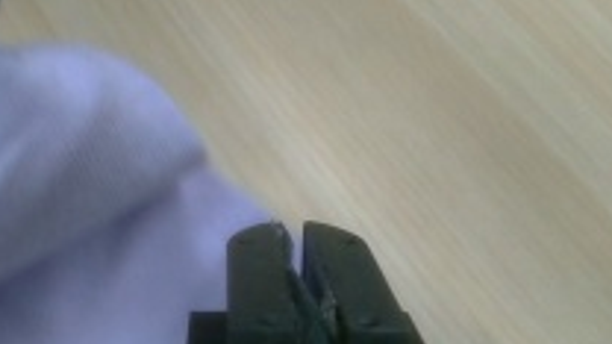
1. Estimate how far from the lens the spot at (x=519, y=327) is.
~13.2 centimeters
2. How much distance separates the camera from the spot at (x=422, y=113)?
~15.7 centimeters
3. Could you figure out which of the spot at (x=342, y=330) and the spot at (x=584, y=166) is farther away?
the spot at (x=584, y=166)
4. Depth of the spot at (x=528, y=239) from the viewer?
~14.2 centimeters
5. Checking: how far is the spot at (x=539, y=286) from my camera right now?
~13.7 centimeters
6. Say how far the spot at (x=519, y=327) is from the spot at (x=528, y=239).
~2.0 centimeters
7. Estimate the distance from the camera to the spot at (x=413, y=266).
~13.8 centimeters
